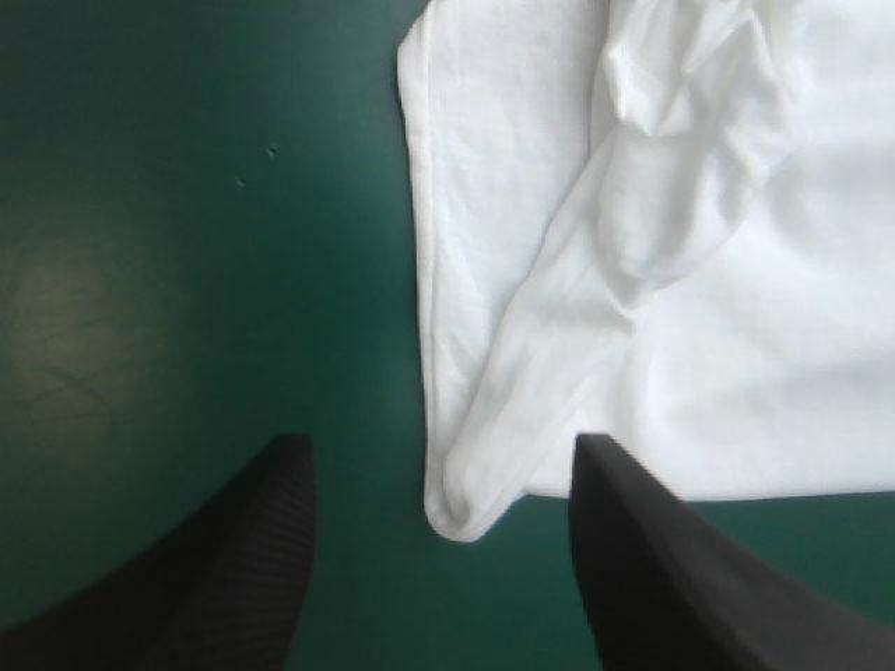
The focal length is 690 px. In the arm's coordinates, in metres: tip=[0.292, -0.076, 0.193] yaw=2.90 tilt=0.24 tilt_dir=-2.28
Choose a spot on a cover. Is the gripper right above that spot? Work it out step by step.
Cover: pixel (511, 336)
Spot straight below the gripper: (407, 348)
Offset right in the image ≈ 0.033 m
Offset up in the image ≈ 0.004 m
Image right, in the arm's axes = (cos(yaw), sin(yaw)) = (cos(2.90), sin(2.90)) = (-0.971, 0.239)
Image up, in the arm's axes = (-sin(yaw), cos(yaw)) = (-0.239, -0.971)
Move = offset right · image right + offset up · image up = 0.033 · (-0.971, 0.239) + 0.004 · (-0.239, -0.971) = (-0.033, 0.004) m
Goal = tip + move = (0.292, -0.076) + (-0.033, 0.004) = (0.259, -0.072) m
Distance to move = √((-0.033)² + 0.004²) = 0.033 m
Lined up (within 0.02 m)? 0.033 ≥ 0.02, so no
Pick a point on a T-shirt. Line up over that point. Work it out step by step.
T-shirt: pixel (727, 280)
Spot straight below the gripper: (407, 348)
Offset right in the image ≈ 0.108 m
Offset up in the image ≈ 0.019 m
Image right, in the arm's axes = (cos(yaw), sin(yaw)) = (cos(2.90), sin(2.90)) = (-0.971, 0.239)
Image up, in the arm's axes = (-sin(yaw), cos(yaw)) = (-0.239, -0.971)
Move = offset right · image right + offset up · image up = 0.108 · (-0.971, 0.239) + 0.019 · (-0.239, -0.971) = (-0.109, 0.007) m
Goal = tip + move = (0.292, -0.076) + (-0.109, 0.007) = (0.183, -0.069) m
Distance to move = √((-0.109)² + 0.007²) = 0.109 m
Already lined up (within 0.02 m)? 0.109 ≥ 0.02, so no
